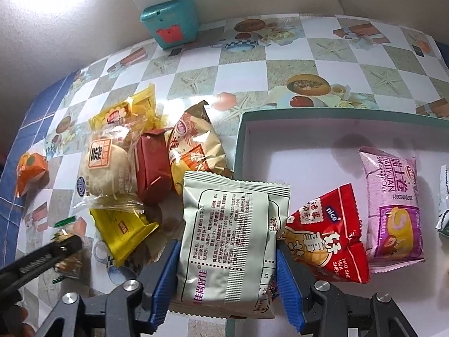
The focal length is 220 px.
If someone pokes the left side of the pink roll packet seen at (396, 210) from the camera's perspective, does it slide farther or closer with respect to the red packet seen at (151, 168)?
A) farther B) closer
A
Someone ordered these by distance from the lens, farthest first: the pink roll packet seen at (396, 210), then the red packet seen at (151, 168). Is that wrong or correct?
A) wrong B) correct
A
Would swinging the camera right bring the yellow packet seen at (121, 226) closer to the middle of the image?
A) yes B) no
B
For a grab at the centre of this view, which way would the grab be too far relative to the red peanut bag seen at (329, 235), right or left?
A) left B) right
A
